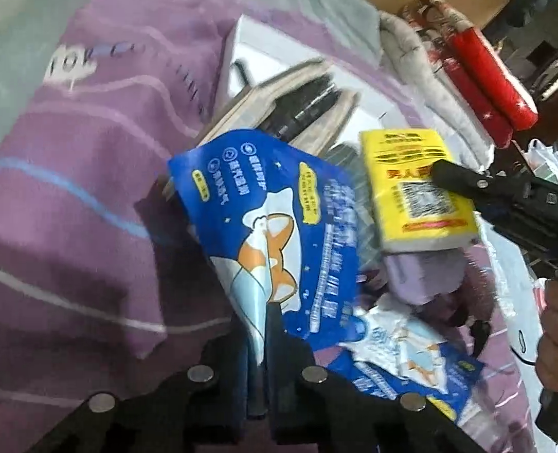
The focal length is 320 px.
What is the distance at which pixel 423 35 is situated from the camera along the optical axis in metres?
0.833

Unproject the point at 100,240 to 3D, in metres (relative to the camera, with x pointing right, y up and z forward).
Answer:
(-0.069, -0.005, 0.109)

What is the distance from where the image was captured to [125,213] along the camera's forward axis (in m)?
0.124

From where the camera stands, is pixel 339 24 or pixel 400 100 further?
pixel 339 24

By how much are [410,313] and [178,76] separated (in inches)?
9.21

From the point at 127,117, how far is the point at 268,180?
8.6cm

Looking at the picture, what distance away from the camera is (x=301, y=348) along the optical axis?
90 mm

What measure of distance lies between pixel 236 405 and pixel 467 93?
3.405 ft

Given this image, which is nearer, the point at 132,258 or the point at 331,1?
the point at 132,258

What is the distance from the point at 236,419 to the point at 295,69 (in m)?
0.177

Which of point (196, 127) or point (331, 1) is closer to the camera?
point (196, 127)

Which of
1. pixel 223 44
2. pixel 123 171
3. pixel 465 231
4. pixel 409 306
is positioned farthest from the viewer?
pixel 223 44

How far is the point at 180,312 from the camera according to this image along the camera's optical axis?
0.136 metres

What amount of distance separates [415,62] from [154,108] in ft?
2.786

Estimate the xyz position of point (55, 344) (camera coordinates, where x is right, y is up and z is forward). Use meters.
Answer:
(-0.076, -0.040, 0.083)

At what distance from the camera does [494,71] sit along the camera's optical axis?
694 mm

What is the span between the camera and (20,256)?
0.080 metres

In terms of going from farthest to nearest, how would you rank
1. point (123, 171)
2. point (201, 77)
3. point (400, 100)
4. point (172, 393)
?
1. point (400, 100)
2. point (201, 77)
3. point (123, 171)
4. point (172, 393)

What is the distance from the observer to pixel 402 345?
0.603ft

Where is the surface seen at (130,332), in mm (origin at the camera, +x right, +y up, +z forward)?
(-59, -43, 112)

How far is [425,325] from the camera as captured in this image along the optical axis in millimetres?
210

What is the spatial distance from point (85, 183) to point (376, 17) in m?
1.077

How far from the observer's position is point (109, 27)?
19.7 cm
